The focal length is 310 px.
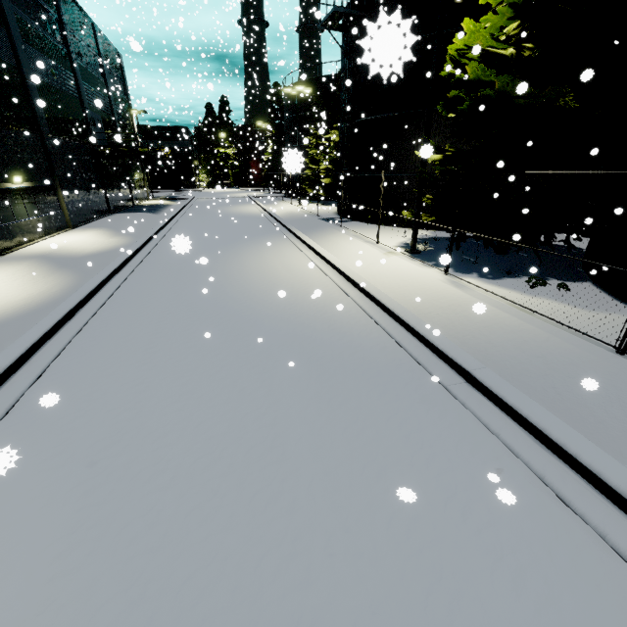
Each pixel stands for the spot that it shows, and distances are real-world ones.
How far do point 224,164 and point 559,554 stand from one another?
73896 millimetres

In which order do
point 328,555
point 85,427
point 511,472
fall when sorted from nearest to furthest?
point 328,555, point 511,472, point 85,427

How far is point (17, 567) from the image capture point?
2781 millimetres

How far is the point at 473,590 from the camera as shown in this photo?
2621 mm

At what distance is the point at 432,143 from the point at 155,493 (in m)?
13.2

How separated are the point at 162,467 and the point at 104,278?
8.07m

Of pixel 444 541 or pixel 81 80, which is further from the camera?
pixel 81 80

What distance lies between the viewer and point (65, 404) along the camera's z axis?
4.77 metres

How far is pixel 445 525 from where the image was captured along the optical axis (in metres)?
3.11

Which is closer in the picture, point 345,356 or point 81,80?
point 345,356

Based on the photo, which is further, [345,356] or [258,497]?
[345,356]

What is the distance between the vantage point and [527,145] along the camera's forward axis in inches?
387

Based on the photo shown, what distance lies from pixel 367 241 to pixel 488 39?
8026 mm

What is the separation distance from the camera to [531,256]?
41.2 ft

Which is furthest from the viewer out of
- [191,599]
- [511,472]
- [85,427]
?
[85,427]

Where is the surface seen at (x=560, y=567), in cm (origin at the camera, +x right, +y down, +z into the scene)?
(218, 224, 276)

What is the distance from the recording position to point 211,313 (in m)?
7.88

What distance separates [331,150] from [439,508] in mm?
32832

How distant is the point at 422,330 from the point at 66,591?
597 cm

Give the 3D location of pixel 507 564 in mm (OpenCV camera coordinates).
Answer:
(1731, 2237, 2791)

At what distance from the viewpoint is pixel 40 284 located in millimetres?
10594

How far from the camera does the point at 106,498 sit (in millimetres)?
3385

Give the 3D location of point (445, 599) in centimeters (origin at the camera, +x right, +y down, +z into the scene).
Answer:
(108, 233, 256)
